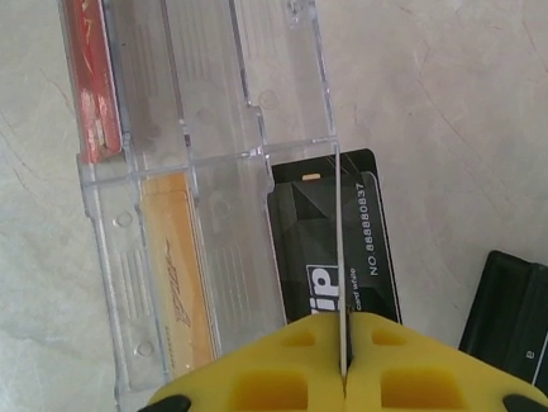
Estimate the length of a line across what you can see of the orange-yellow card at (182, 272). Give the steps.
Real size ~ 2.2 cm
Edges: (153, 278), (199, 270)
Size in the image = sqrt((199 - 153)**2 + (278 - 270)**2) = 47 px
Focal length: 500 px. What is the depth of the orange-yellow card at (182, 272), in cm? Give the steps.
Distance = focal length * real size / size in the image = 500 * 2.2 / 47 = 23.4 cm
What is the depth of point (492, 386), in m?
0.07
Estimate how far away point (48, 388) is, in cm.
22.5
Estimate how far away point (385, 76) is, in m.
0.26
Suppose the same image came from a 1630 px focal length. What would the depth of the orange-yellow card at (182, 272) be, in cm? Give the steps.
Distance = focal length * real size / size in the image = 1630 * 2.2 / 47 = 76.3 cm
